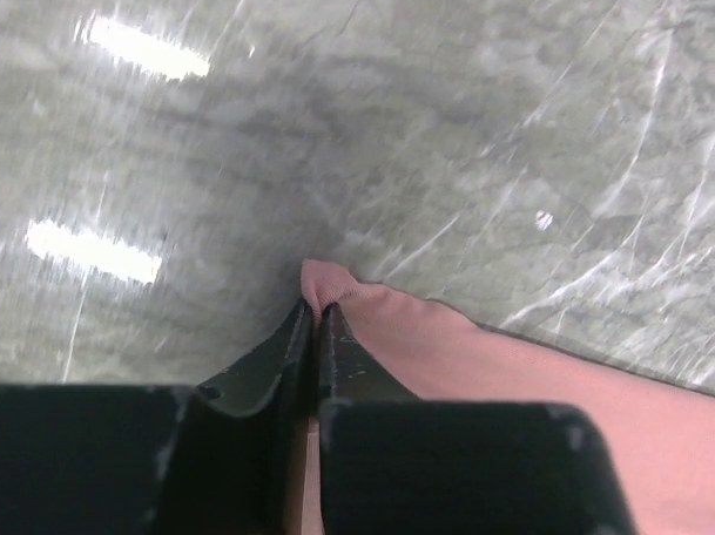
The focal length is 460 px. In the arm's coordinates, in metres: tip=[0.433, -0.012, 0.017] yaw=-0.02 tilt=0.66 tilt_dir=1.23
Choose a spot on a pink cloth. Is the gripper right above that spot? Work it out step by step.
Pink cloth: pixel (656, 426)
Going straight down, the gripper lands at: (316, 305)
Offset right in the image ≈ 0.155 m
Offset up in the image ≈ -0.069 m
Image right, in the arm's axes = (cos(yaw), sin(yaw)) = (cos(-0.02), sin(-0.02)) = (1.000, -0.020)
Image up, in the arm's axes = (-sin(yaw), cos(yaw)) = (0.020, 1.000)
Move = offset right · image right + offset up · image up = 0.155 · (1.000, -0.020) + (-0.069) · (0.020, 1.000) = (0.154, -0.072) m
New position = tip + move = (0.433, -0.012) + (0.154, -0.072) = (0.587, -0.084) m
Length of the move = √(0.154² + (-0.072)²) = 0.170 m
Lined up (within 0.02 m)? 0.170 ≥ 0.02, so no
